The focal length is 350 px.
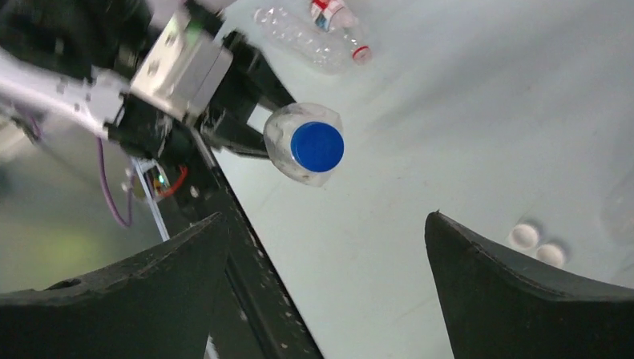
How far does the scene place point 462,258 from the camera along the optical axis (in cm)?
10.2

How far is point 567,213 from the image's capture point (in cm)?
42.2

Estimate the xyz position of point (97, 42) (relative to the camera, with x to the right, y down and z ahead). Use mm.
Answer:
(-152, -95, 240)

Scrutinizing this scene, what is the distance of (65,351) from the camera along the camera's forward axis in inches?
2.41

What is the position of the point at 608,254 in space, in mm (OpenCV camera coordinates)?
(347, 89, 396)

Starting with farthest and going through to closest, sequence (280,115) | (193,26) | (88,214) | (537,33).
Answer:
(88,214), (537,33), (280,115), (193,26)

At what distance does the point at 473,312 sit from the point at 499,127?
0.46 metres

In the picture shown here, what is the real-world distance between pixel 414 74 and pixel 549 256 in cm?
32.2

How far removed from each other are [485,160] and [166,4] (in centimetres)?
66.8

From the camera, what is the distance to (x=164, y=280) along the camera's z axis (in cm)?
9.2

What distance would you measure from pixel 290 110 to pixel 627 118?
472 millimetres

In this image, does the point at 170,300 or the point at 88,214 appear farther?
the point at 88,214

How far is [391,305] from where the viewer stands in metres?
0.44

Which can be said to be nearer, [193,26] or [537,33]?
[193,26]

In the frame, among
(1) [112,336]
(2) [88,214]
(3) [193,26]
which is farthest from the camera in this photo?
(2) [88,214]

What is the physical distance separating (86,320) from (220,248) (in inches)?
2.86

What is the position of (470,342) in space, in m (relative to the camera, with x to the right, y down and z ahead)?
(0.044, 0.047, 0.097)

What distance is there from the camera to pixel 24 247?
0.62 meters

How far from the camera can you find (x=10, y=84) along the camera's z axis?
0.41 metres

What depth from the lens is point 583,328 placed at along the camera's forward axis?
5.3 centimetres

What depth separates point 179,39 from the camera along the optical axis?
0.19 m

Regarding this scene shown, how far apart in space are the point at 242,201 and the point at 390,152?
0.791 feet

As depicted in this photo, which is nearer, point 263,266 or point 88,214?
point 263,266
